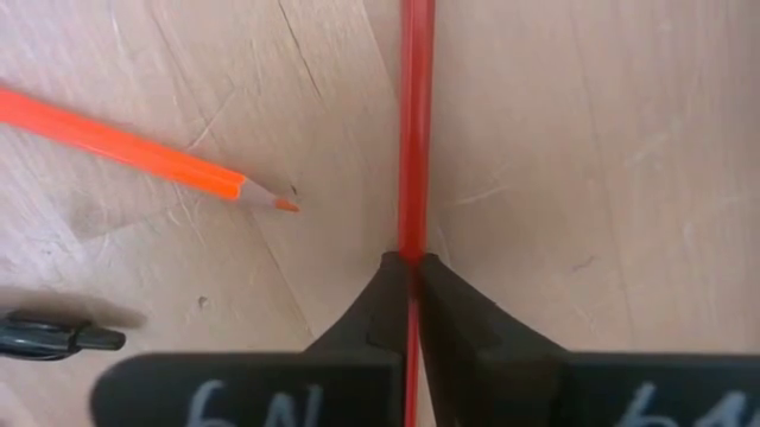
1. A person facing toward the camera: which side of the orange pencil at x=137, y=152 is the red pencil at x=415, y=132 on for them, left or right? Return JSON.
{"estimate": "left"}
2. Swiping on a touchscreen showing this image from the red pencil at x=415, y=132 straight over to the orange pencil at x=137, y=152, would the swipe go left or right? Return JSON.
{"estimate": "left"}
